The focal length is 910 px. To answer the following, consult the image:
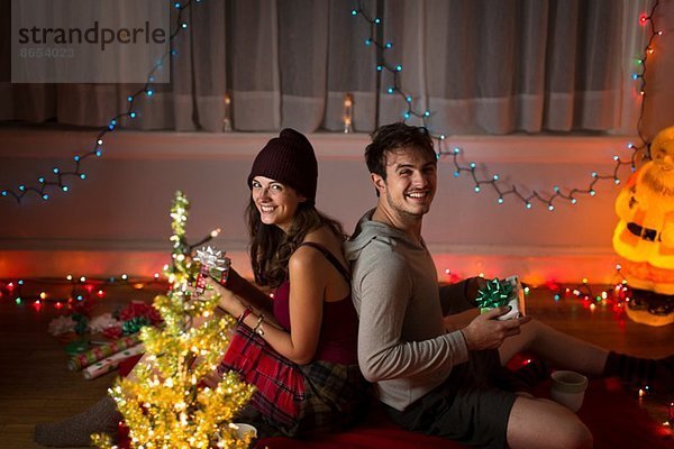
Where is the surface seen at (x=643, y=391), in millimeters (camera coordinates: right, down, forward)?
(988, 538, 2928)

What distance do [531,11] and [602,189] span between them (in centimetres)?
87

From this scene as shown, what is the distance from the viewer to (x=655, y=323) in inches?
144

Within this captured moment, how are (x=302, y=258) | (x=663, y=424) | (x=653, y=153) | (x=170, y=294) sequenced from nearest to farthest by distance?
(x=170, y=294) < (x=302, y=258) < (x=663, y=424) < (x=653, y=153)

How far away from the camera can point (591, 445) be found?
2342mm

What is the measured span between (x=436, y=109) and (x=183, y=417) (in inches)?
97.1

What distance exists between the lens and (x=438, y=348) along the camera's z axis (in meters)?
2.23

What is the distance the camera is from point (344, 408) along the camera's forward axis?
8.07 ft

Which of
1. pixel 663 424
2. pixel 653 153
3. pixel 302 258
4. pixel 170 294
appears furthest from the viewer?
pixel 653 153

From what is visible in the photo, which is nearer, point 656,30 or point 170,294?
point 170,294

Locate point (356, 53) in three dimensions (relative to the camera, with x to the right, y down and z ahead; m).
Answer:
(0.09, -0.75, 3.97)

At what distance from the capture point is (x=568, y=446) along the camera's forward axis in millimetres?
2293

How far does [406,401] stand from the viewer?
244 centimetres

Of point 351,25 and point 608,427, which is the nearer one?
point 608,427

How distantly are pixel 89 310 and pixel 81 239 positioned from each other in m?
0.63

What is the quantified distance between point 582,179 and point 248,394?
261cm

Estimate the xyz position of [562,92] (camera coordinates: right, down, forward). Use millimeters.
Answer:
(982, -576, 3955)

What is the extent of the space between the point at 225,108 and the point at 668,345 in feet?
6.86

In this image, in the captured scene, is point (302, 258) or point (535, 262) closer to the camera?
point (302, 258)

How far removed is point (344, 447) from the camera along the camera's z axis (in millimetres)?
2428

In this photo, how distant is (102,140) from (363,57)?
1210 mm

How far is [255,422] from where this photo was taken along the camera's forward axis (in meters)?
2.51

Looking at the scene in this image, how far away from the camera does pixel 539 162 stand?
4059mm
